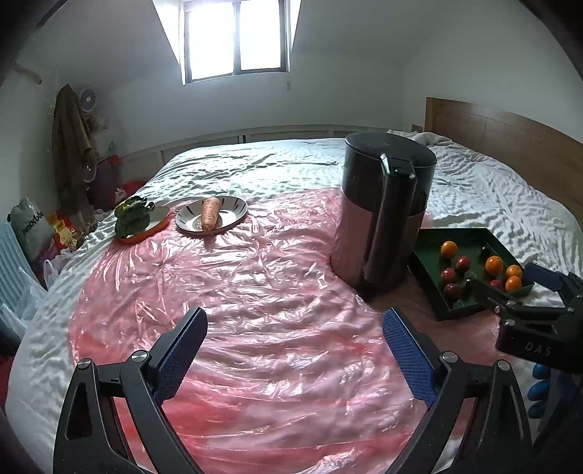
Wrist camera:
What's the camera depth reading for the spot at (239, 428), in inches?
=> 6.2 in.
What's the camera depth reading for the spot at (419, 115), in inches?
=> 61.7 in.
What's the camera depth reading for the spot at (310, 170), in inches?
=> 32.1 in.
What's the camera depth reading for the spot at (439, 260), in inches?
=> 15.2 in.
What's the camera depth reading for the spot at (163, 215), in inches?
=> 21.1 in.
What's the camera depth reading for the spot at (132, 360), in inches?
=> 2.4 in.
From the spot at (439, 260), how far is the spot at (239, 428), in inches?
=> 17.5 in.
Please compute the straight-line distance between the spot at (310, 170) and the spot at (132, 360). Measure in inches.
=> 32.8 in.
